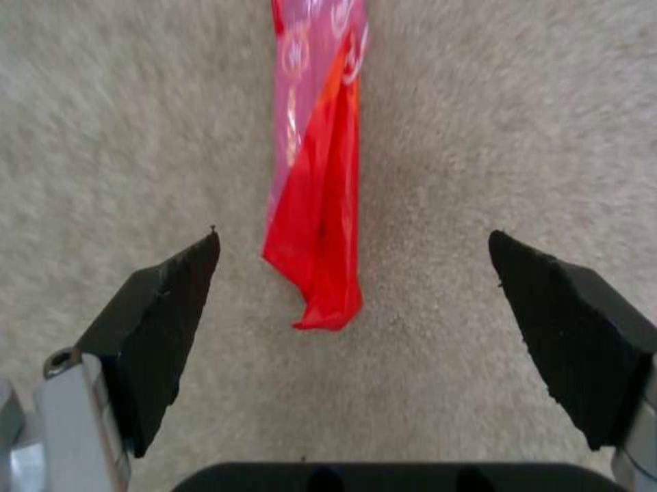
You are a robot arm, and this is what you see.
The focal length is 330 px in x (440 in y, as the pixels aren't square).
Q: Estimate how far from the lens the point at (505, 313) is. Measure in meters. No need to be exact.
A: 0.18 meters
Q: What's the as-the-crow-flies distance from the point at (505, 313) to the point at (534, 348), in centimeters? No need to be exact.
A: 8 centimeters
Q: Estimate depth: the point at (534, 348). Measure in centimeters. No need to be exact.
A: 10 centimeters
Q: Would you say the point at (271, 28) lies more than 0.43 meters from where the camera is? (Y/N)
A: N
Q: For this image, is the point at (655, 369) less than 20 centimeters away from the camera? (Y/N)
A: Y
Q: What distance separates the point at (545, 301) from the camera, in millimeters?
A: 94 millimeters
